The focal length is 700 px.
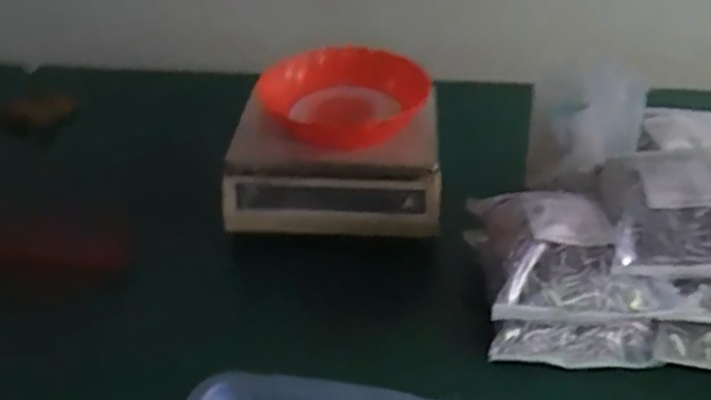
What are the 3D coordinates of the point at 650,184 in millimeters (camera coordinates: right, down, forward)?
(296, -15, 699)

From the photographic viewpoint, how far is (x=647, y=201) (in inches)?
27.03

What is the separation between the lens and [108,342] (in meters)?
0.894

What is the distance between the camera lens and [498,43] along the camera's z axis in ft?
4.856

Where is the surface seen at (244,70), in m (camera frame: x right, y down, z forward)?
(-0.173, -0.203, 1.090)

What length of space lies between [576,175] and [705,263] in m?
0.196

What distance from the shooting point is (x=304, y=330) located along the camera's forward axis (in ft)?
2.885

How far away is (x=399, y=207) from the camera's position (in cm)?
81.1

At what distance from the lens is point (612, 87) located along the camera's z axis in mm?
778

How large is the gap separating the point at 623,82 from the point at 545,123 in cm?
10.6

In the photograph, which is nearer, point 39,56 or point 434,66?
point 39,56

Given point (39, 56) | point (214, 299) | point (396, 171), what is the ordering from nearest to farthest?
point (396, 171), point (214, 299), point (39, 56)

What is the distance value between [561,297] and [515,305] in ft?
0.149

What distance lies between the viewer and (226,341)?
90.1cm

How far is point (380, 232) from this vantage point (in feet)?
2.702

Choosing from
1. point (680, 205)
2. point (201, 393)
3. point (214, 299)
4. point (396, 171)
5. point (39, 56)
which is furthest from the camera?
point (39, 56)

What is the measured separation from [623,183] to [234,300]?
0.485 metres

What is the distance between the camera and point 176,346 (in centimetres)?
91.6

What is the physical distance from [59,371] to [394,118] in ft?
1.717

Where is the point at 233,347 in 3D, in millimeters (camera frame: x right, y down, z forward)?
(-158, 191, 902)

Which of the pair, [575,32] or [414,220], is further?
[575,32]

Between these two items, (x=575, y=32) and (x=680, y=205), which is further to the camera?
(x=575, y=32)

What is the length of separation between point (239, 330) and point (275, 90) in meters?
0.310
